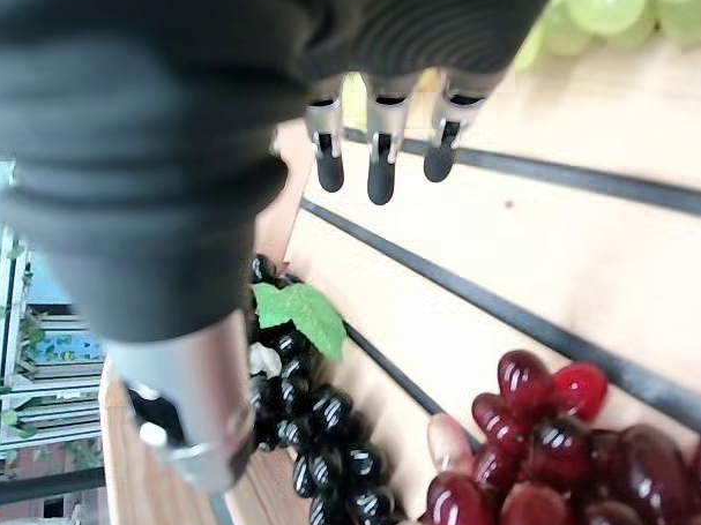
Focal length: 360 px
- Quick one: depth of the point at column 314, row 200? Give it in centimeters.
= 34.0
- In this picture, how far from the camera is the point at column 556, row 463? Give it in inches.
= 5.0
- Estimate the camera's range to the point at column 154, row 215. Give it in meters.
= 0.048
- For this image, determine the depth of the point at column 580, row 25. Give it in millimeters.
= 151
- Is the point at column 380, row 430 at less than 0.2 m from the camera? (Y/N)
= N
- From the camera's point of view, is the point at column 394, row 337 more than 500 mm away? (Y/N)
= N
